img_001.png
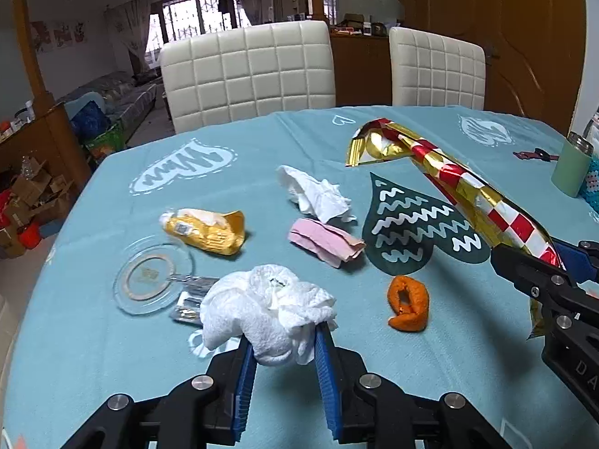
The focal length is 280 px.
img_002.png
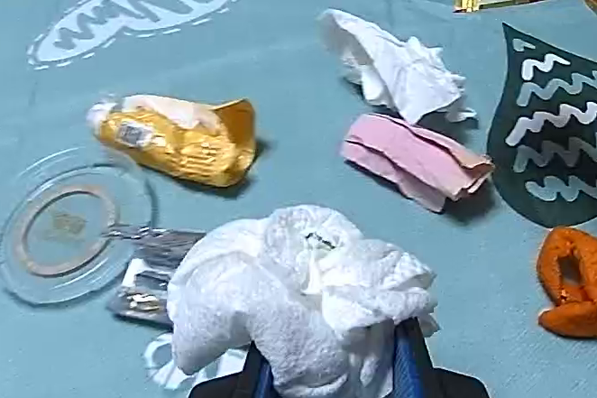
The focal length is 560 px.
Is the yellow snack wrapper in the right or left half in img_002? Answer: left
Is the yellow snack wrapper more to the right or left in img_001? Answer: left
